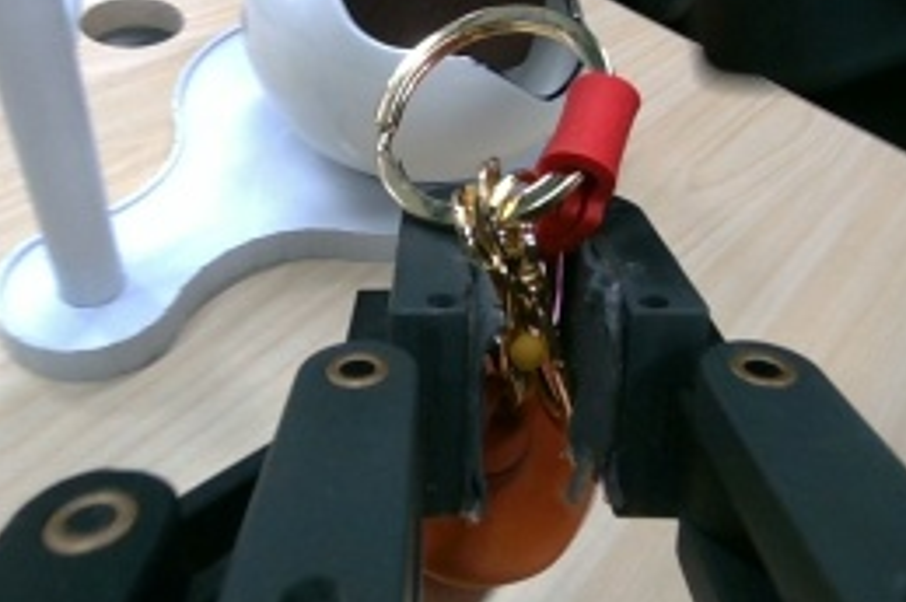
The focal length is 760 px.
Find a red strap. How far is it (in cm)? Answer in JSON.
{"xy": [585, 152], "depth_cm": 9.2}
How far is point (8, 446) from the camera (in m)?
0.217
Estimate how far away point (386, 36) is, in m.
0.280
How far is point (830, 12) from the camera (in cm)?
7.1
